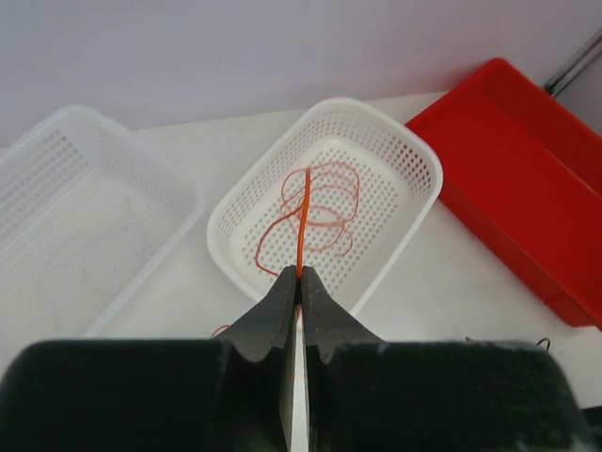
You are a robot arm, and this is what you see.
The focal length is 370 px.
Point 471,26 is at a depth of 60.5 centimeters.
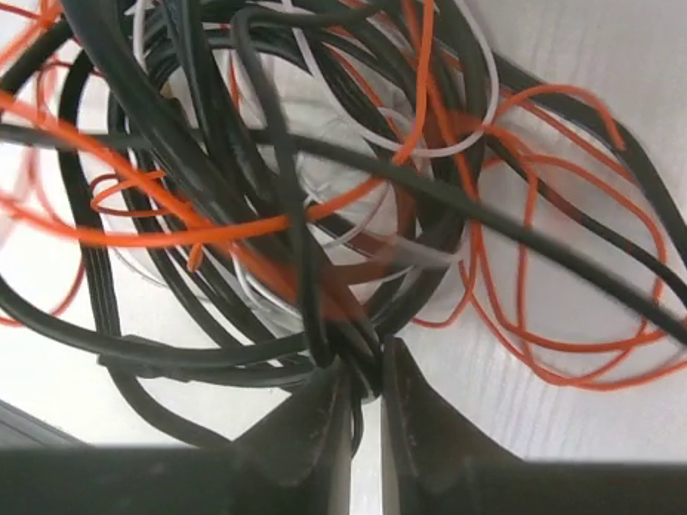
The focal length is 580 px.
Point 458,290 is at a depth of 18.2 centimeters.
